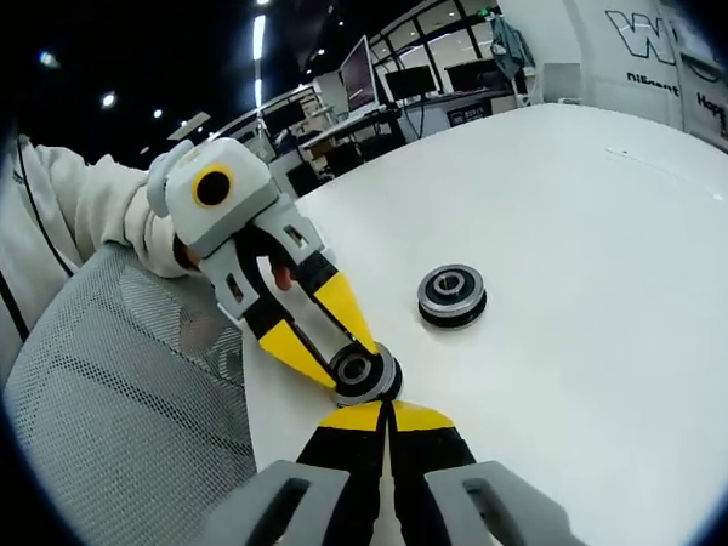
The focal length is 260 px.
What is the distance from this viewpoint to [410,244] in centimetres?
23.7

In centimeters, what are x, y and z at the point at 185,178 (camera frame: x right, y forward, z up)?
(-9.9, 10.9, 5.2)

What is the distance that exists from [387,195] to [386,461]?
0.326 m

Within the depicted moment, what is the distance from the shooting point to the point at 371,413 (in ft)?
0.293

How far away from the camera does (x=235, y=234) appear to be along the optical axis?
0.161 meters

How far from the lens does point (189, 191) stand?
0.369 ft

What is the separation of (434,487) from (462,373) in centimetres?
8.8

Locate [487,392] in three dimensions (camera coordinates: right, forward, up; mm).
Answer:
(61, 108, -60)

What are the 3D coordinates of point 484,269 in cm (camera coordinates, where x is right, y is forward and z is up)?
(8.8, 17.3, 0.3)

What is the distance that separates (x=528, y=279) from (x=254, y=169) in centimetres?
18.7

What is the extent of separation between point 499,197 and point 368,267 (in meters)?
0.161

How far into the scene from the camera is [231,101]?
3.713m

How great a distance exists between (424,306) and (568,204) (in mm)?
189

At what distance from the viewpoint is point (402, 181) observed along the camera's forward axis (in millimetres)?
385

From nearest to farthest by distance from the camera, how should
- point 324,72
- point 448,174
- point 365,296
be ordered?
point 365,296
point 448,174
point 324,72

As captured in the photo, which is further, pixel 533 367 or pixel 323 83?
pixel 323 83

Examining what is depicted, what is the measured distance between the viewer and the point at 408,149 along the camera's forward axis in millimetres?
547

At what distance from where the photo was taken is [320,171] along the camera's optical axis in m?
3.802

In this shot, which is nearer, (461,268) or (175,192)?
(175,192)

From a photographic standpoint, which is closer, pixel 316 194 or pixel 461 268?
pixel 461 268

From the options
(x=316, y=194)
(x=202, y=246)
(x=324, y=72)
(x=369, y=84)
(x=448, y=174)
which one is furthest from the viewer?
(x=324, y=72)

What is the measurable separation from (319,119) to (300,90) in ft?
4.062

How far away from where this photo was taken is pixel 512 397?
10.0 cm
